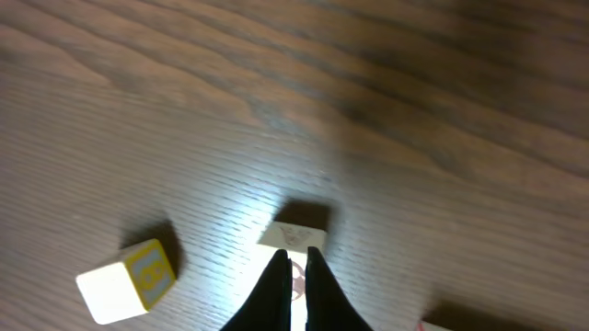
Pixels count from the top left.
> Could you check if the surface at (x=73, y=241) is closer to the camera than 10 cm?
No
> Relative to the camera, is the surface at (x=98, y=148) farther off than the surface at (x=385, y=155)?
Yes
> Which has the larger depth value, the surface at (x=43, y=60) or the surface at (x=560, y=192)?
surface at (x=43, y=60)
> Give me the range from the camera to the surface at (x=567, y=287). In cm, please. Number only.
14.0
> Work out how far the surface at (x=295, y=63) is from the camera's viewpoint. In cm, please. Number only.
14.6
